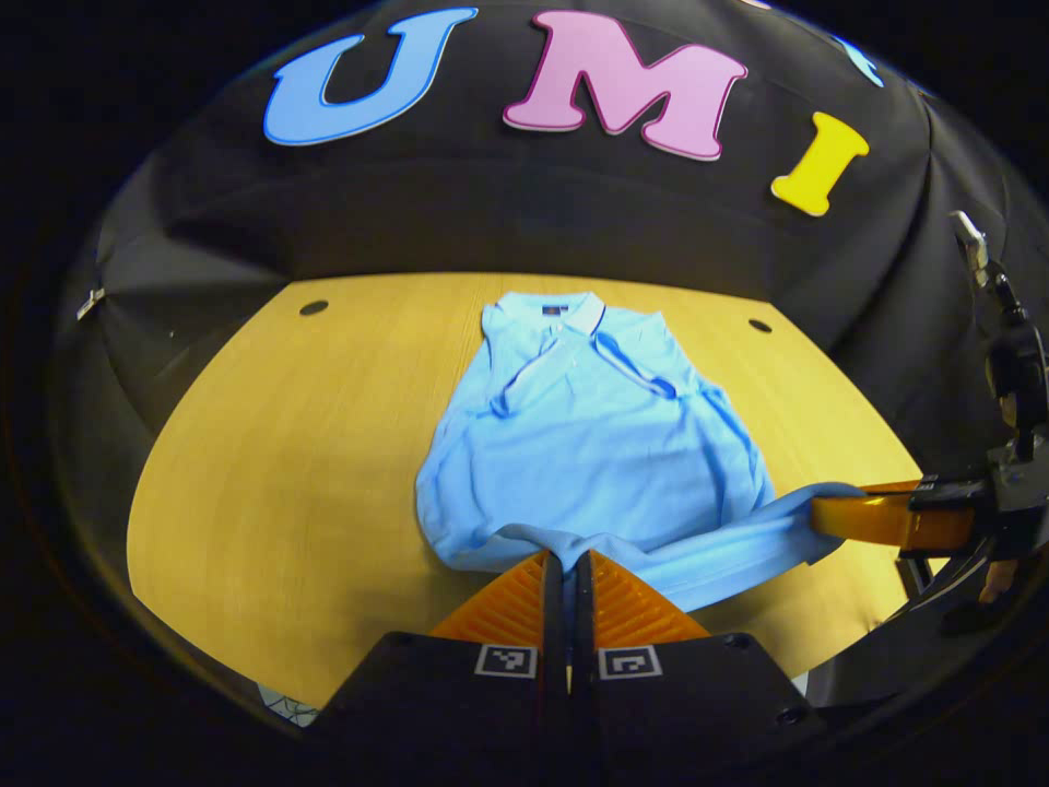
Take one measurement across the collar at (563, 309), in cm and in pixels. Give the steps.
Real size: about 15.9 cm
Opposite edges: (500, 300), (603, 316)
Size in the image = sqrt((603 - 500)^2 + (316 - 300)^2) = 104 px
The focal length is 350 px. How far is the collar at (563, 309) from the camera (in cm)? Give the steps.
Distance = focal length * real size / size in the image = 350 * 15.9 / 104 = 53.5 cm
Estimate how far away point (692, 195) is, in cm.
47.6
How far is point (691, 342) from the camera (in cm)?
50.9
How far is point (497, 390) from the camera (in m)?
0.356
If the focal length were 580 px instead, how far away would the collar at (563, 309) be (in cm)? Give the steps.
Distance = focal length * real size / size in the image = 580 * 15.9 / 104 = 88.7 cm
